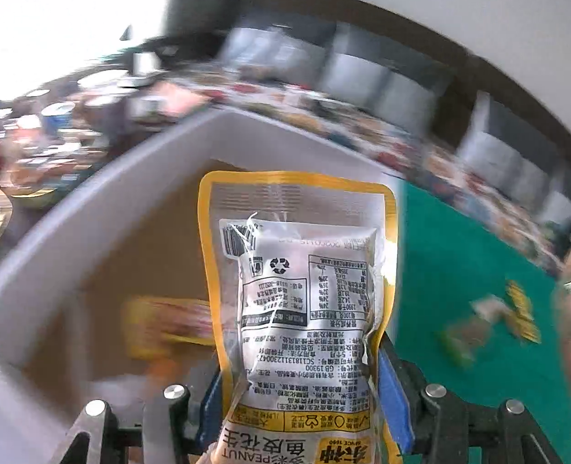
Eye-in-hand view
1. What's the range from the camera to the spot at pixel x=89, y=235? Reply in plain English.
I'd say 10.3 inches.
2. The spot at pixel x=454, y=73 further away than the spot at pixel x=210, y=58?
no
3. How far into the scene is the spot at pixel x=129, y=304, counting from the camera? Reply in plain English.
The camera is 10.5 inches from the spot at pixel x=129, y=304.
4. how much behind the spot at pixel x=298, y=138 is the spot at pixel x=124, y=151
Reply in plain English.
About 5.8 inches.
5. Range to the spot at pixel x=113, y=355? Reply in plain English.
Depth: 8.7 inches.
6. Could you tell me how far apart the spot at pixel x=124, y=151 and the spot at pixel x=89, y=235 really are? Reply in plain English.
Close to 15.7 inches.
